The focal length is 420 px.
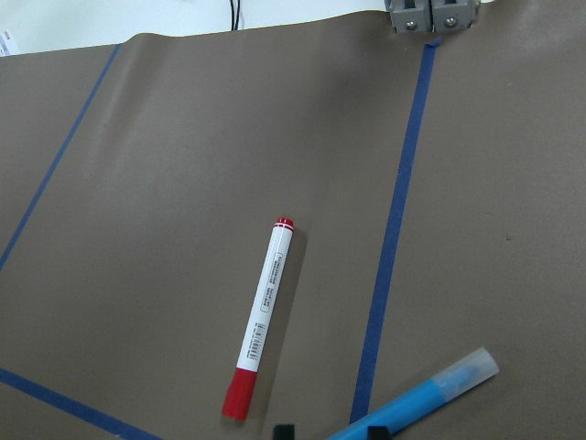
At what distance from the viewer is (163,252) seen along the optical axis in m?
0.37

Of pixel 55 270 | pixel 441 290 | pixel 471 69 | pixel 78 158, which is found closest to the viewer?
pixel 441 290

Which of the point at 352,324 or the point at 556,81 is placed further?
the point at 556,81

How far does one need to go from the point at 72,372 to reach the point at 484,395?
31.6 centimetres

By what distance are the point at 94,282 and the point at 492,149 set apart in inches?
13.89

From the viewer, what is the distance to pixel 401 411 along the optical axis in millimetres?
243

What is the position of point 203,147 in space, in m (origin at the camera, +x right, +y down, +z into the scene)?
(-0.087, -0.070, 0.413)

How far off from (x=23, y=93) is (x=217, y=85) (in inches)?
13.12

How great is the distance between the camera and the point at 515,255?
0.27 meters

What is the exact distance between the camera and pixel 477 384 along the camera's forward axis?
0.24 meters

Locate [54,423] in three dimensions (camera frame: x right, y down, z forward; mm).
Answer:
(-192, 165, 338)

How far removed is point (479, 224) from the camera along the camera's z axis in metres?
0.28

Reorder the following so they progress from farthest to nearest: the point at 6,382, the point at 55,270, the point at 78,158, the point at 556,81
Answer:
1. the point at 78,158
2. the point at 55,270
3. the point at 6,382
4. the point at 556,81

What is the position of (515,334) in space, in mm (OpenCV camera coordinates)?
(131, 68, 249)

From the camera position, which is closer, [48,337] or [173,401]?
[173,401]

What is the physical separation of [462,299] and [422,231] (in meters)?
0.05

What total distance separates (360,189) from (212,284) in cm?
14.0

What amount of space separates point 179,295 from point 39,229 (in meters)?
0.21

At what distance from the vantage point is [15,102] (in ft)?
1.93

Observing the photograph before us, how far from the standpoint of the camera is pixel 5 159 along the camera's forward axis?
53.2 cm

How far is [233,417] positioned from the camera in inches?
10.95

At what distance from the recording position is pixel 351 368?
27.4 centimetres
